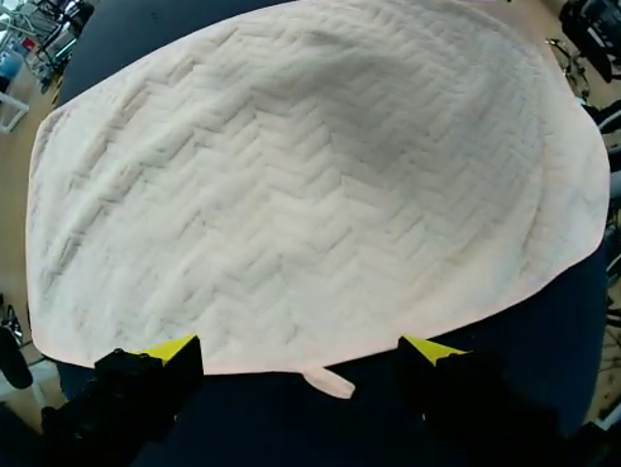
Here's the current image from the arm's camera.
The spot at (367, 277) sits 6.6 in from the camera.
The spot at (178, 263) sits 7.0 in from the camera.
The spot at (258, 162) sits 7.1 in from the camera.
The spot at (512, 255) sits 6.5 in from the camera.
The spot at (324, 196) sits 6.9 in from the camera.
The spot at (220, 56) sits 7.6 in from the camera.
